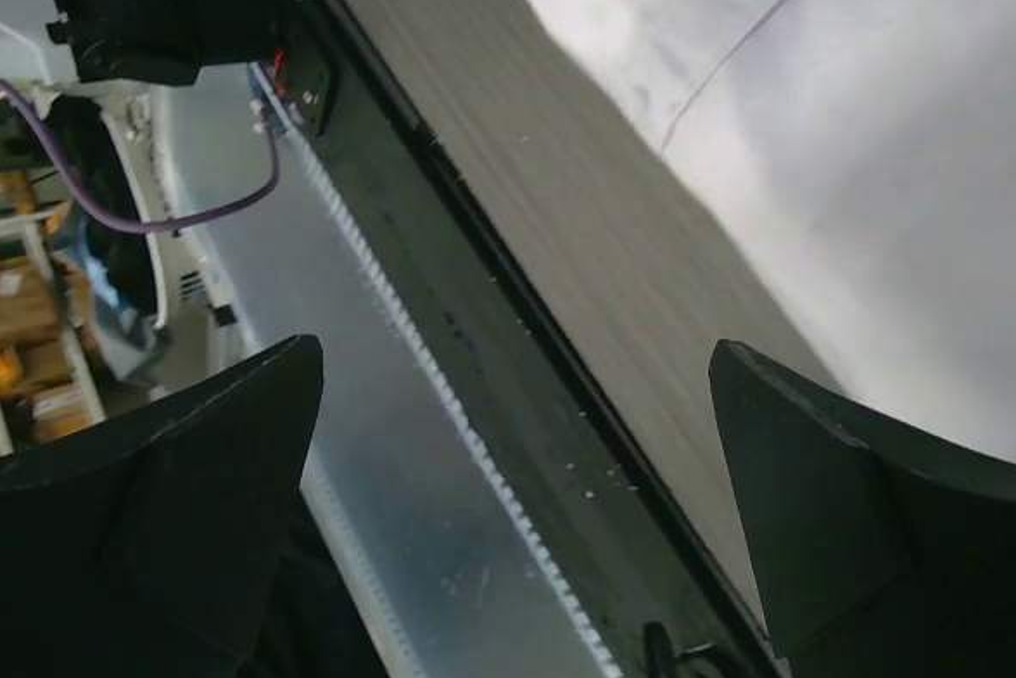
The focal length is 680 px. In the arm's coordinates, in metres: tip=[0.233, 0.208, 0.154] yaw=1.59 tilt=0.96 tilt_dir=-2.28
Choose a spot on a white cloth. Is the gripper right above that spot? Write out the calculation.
White cloth: at (863, 97)
Going straight down, the gripper lands at: (798, 245)
Offset right in the picture ≈ 0.027 m
Offset up in the picture ≈ 0.052 m
Picture right, in the arm's axes = (cos(yaw), sin(yaw)) = (cos(1.59), sin(1.59)) = (-0.019, 1.000)
Picture up, in the arm's axes = (-sin(yaw), cos(yaw)) = (-1.000, -0.019)
Move = offset right × picture right + offset up × picture up = 0.027 × (-0.019, 1.000) + 0.052 × (-1.000, -0.019) = (-0.053, 0.026) m
New position = tip + move = (0.233, 0.208) + (-0.053, 0.026) = (0.180, 0.234) m
Length of the move = √((-0.053)² + 0.026²) = 0.059 m
Lined up (within 0.02 m)? 0.059 ≥ 0.02, so no
